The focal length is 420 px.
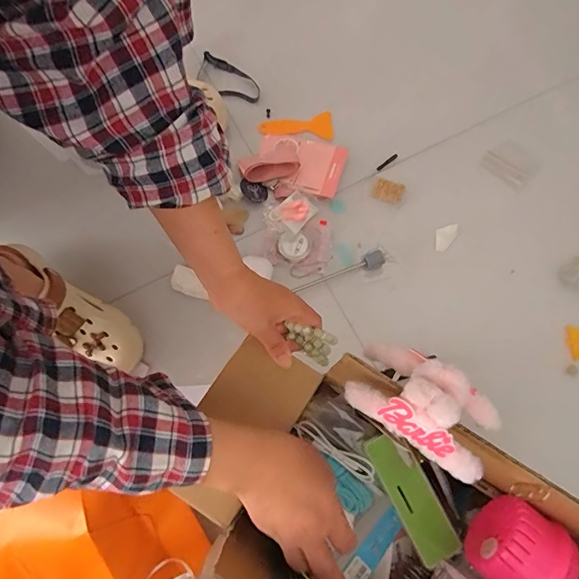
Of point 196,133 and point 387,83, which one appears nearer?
point 196,133

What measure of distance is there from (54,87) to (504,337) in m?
0.65

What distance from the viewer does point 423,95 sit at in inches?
80.22

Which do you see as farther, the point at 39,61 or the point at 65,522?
the point at 65,522

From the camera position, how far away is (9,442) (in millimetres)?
254

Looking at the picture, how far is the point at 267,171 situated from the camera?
65.9 centimetres

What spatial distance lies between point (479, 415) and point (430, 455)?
5.4cm

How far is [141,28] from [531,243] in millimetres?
619

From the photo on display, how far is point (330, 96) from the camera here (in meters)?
2.39

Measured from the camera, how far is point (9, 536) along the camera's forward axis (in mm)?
447

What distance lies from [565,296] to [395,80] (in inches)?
73.70

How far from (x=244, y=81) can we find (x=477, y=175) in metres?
0.41

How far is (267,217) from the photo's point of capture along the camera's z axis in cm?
65.8

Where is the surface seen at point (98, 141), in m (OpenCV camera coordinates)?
(-0.134, -0.104, 0.295)

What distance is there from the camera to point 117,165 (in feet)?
1.03

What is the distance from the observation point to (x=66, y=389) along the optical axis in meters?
0.28

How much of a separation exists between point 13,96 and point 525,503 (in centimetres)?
52.7

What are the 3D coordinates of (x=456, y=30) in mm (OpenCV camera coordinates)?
(721, -1118, 1820)

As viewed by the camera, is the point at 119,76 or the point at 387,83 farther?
the point at 387,83

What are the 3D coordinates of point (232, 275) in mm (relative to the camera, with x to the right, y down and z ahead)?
(-53, -13, 394)

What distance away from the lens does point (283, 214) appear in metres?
0.64

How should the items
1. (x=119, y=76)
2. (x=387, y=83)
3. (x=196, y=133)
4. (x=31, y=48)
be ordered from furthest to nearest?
(x=387, y=83)
(x=196, y=133)
(x=119, y=76)
(x=31, y=48)

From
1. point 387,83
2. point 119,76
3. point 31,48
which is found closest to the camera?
point 31,48
